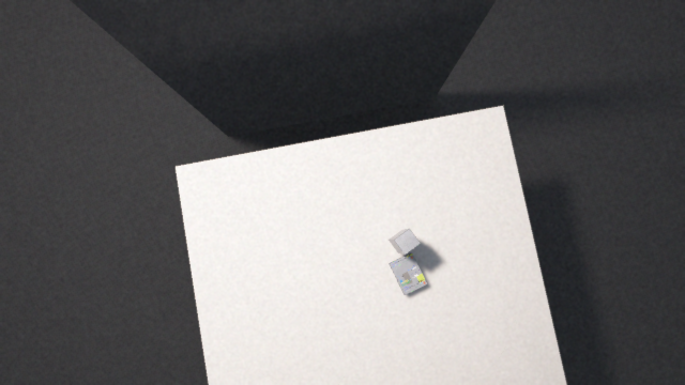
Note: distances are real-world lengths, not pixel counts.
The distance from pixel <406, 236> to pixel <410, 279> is 6 inches.
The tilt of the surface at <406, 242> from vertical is 89 degrees.
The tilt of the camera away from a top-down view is 6 degrees.
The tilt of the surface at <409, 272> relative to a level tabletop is 0 degrees.
